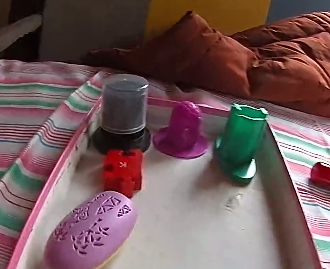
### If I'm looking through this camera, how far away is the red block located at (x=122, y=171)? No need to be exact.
0.23m

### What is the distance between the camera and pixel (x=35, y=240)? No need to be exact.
0.17m

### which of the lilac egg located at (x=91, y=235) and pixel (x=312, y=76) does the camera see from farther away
Pixel (x=312, y=76)

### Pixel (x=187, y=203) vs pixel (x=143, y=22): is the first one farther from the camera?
No

